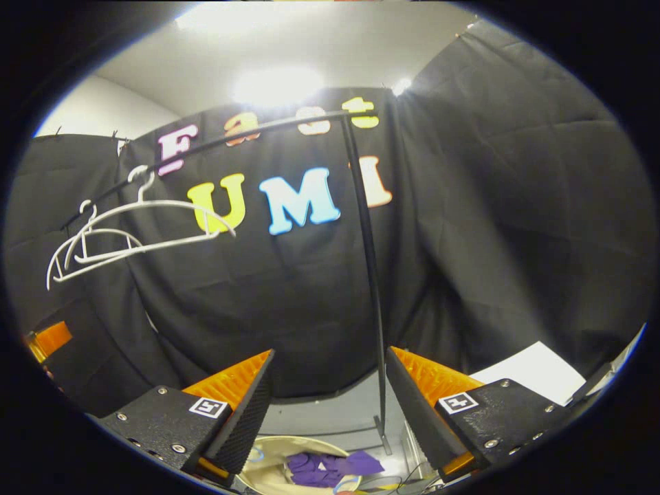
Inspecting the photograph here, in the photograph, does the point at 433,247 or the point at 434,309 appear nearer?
the point at 433,247

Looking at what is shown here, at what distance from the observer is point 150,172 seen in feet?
1.020

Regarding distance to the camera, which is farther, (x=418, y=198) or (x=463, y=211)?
(x=418, y=198)

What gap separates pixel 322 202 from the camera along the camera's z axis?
1085mm

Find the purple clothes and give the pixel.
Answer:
(328,469)

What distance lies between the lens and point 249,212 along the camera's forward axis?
1.052 m

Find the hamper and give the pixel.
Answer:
(273,450)

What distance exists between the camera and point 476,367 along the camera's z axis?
2.254ft

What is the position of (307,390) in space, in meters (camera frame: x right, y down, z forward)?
(-0.134, 0.961, 1.047)

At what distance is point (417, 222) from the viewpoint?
1071mm

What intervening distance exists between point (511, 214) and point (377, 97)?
3.851 ft

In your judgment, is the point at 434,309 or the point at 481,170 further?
the point at 434,309

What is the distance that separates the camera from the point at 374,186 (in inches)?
43.44

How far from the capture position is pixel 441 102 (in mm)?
725

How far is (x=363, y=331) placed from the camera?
3.664ft

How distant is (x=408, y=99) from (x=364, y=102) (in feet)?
0.938

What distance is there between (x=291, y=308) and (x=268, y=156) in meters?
0.919

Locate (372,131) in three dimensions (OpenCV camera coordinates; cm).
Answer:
(25.2, -77.6, 111.3)

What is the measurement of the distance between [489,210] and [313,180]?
2.734 ft
